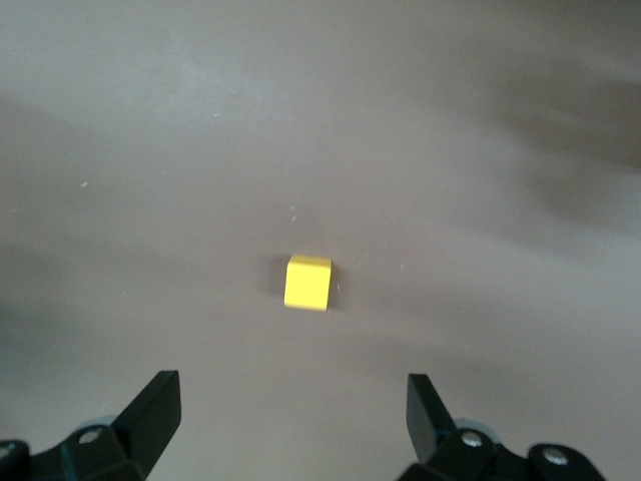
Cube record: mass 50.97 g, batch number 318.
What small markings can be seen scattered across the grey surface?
The grey surface has a few tiny pale specks scattered on it.
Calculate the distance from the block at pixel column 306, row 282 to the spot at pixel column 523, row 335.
approx. 28.8 centimeters
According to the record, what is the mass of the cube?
50.97 g
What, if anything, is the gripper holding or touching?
Nothing; it's open and empty
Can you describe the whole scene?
A small yellow block sits on a plain grey surface with soft shadows around it. Two black gripper fingers with silver screws reach in from the bottom left and bottom right corners. Nothing else is on the surface.
